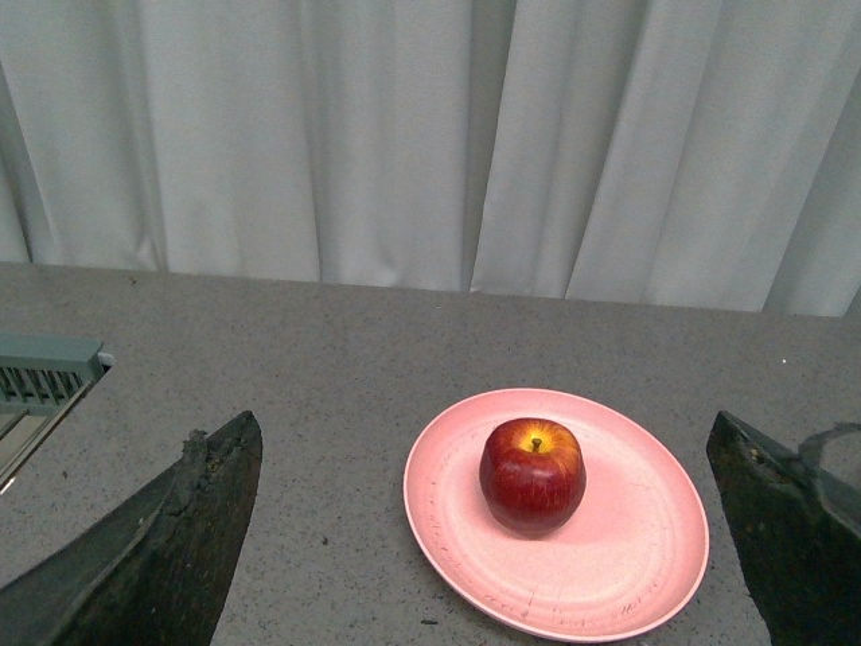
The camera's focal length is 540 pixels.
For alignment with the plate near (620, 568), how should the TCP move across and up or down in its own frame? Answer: Right 12.5 cm, down 26.7 cm.
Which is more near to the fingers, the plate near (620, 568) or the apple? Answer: The apple.
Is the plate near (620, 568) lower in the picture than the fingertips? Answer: Yes.
